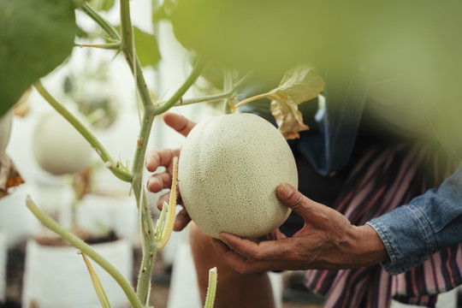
1. what depth is the blue denim cuff at
[a] 38.0 cm
[b] 79.8 cm
b
2. What distance separates the dried brown leaf at 293,97 from the camera?
[a] 34.7 cm
[b] 71.1 cm
[c] 145.8 cm
[d] 298.9 cm
b
3. What is the distance between the dried brown leaf at 293,97 and the blue denim cuff at 405,238, measured point to point?
[a] 40.9 cm
[b] 23.7 cm
b
